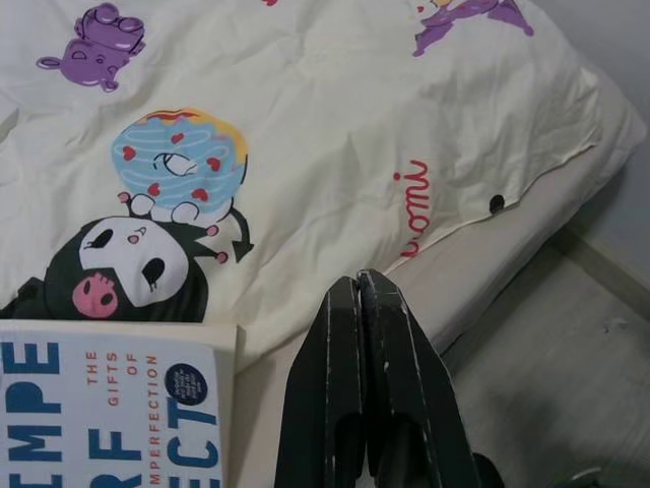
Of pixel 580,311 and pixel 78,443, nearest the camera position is pixel 78,443.
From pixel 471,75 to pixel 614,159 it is 252 mm.
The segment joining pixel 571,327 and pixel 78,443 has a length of 855 mm.
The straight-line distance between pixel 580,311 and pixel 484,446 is 333 mm.
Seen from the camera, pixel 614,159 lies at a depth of 523 mm.
